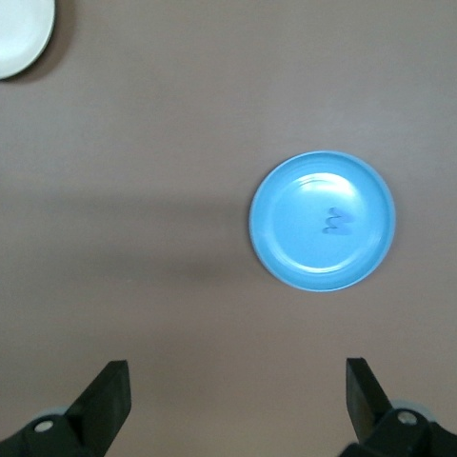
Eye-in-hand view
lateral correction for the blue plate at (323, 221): right
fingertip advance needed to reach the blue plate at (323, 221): 37 cm
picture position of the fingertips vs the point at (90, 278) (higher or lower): lower
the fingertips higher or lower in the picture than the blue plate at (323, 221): lower
